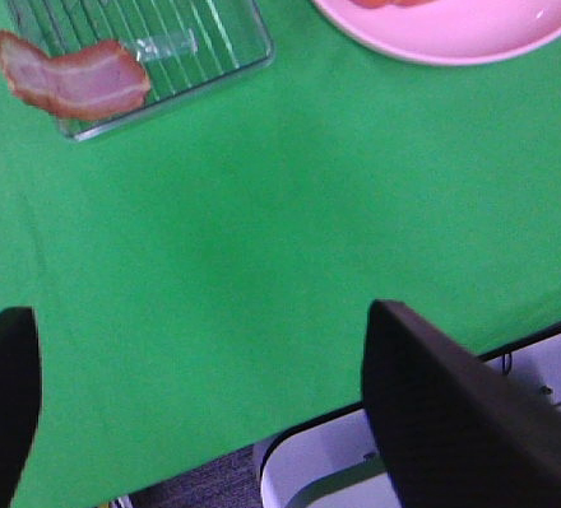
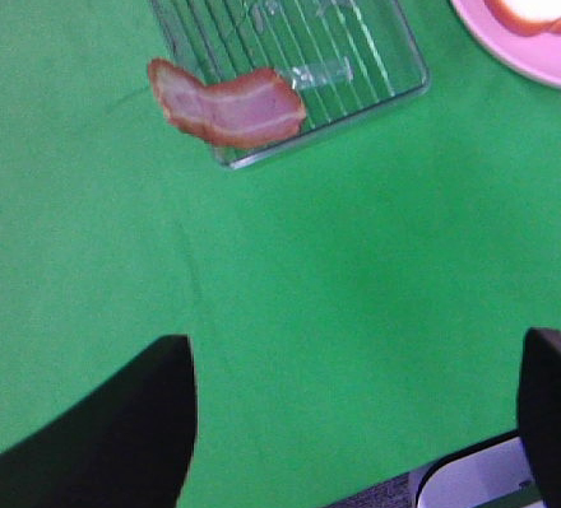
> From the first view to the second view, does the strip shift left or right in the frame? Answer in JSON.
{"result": "right"}
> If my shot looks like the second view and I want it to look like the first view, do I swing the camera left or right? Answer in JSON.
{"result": "right"}
